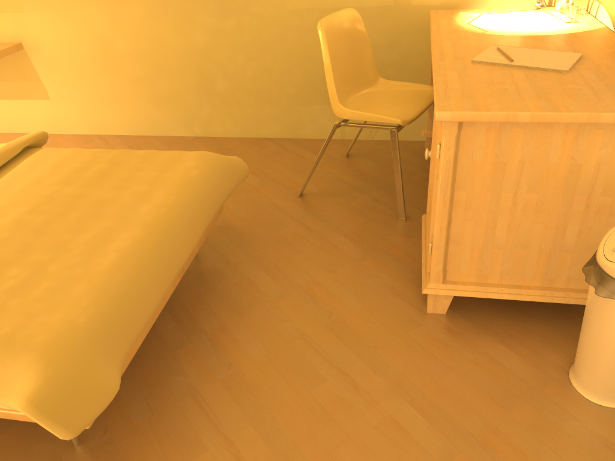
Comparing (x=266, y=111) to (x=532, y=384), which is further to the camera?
(x=266, y=111)

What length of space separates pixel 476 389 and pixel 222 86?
7.33 ft

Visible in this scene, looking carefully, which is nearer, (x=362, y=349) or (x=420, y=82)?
(x=362, y=349)

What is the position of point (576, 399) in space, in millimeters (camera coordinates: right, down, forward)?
(746, 469, 1477)

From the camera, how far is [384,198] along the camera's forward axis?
2493mm

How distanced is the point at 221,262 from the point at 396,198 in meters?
0.88

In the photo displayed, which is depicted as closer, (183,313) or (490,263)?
(490,263)

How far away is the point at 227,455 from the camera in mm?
1389

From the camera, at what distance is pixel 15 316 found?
1249mm

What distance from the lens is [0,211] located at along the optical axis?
1.69 metres

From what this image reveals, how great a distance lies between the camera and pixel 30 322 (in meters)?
1.23

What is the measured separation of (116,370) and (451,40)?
1655 millimetres

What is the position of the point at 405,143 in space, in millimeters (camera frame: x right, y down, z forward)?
(555, -491, 3012)

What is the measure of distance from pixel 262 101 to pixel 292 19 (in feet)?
1.61

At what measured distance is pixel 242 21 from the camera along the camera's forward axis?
285 cm

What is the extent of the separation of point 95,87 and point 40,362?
2489mm

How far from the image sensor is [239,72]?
3009mm

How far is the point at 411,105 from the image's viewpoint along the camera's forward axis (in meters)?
2.31

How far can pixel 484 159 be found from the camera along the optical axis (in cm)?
150

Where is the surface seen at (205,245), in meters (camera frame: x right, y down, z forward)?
(-0.43, 0.06, 2.24)

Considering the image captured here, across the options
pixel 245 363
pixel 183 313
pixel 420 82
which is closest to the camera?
pixel 245 363

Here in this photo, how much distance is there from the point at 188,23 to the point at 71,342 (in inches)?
87.4

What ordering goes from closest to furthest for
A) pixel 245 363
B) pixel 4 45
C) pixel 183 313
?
pixel 245 363, pixel 183 313, pixel 4 45
